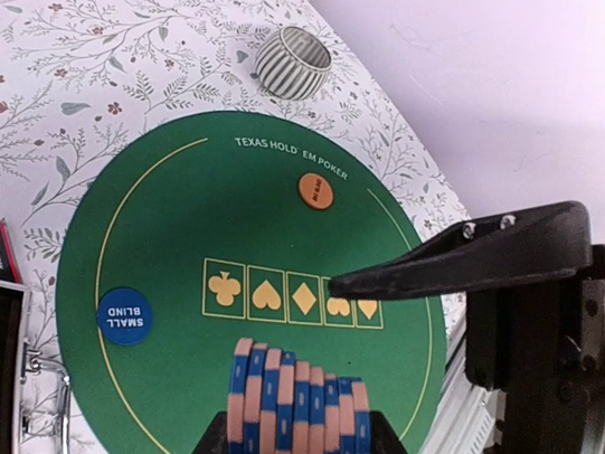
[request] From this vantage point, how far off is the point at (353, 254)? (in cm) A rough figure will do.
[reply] 47 cm
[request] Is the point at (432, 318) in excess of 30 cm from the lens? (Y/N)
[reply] Y
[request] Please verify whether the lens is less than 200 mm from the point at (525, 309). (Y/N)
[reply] Y
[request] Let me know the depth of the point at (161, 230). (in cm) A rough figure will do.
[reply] 34 cm
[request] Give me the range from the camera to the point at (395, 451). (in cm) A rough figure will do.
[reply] 7 cm
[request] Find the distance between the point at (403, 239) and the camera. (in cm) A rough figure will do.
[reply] 53 cm
